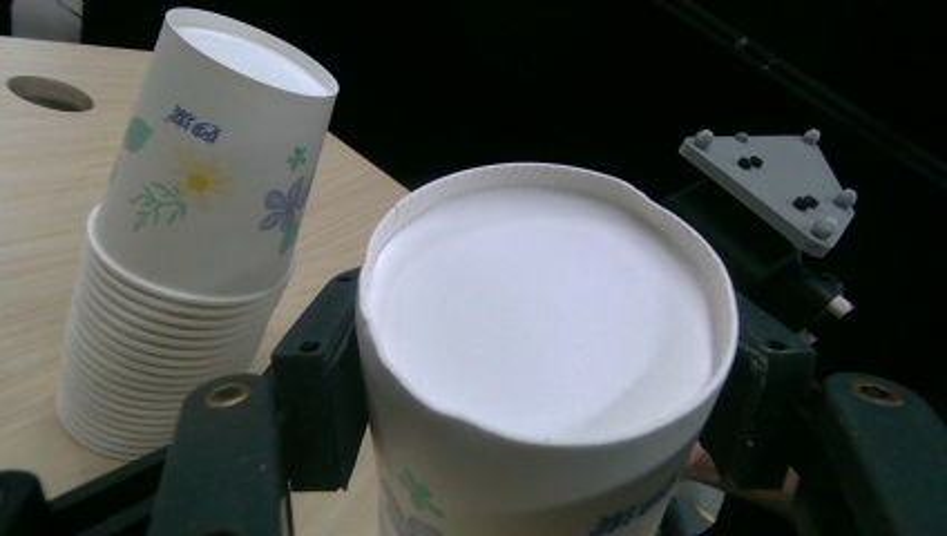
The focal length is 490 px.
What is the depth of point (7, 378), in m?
0.210
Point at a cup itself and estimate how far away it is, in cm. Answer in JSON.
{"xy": [548, 324], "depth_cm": 7.1}
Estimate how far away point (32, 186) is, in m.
0.296
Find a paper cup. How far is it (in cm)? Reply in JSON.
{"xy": [202, 208], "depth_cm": 15.3}
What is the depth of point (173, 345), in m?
0.177
